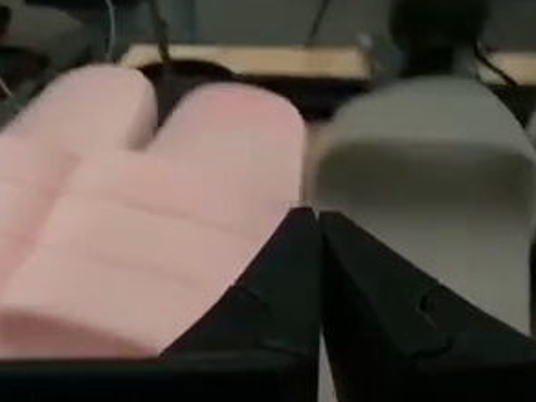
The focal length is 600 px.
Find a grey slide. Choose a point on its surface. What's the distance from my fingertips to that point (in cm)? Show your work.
Where the fingertips would meet: pixel (319, 243), depth ≈ 11.0 cm
Grey slide: pixel (430, 173), depth ≈ 25.2 cm
Ahead = object depth - fingertip depth = 25.2 - 11.0 = 14.2 cm
Right of the fingertips ≈ 6.0 cm
Down from the fingertips ≈ -0.5 cm
Straight-line distance = sqrt(ahead^2 + right^2 + down^2) = sqrt(14.2^2 + 6.0^2 + (-0.5)^2) = 15.4 cm
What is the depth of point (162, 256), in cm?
20.0
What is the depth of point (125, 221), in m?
0.206
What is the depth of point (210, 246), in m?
0.206
